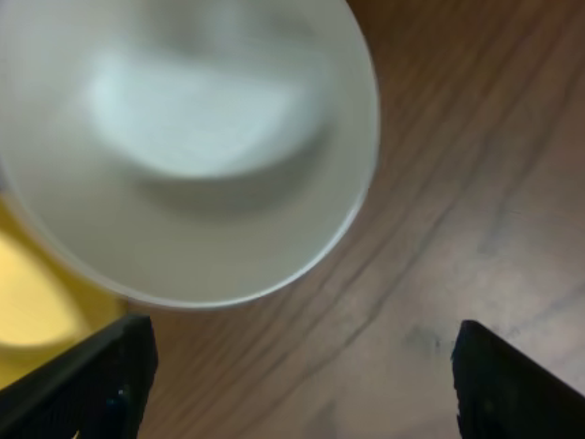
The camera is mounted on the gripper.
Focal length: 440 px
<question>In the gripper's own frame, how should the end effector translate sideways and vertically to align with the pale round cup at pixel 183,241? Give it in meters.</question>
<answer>Move the gripper 0.046 m left and 0.020 m down.</answer>
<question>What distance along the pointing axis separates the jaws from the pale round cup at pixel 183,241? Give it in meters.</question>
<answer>Around 0.080 m forward.</answer>
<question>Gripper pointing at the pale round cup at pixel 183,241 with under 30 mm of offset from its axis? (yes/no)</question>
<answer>No.</answer>
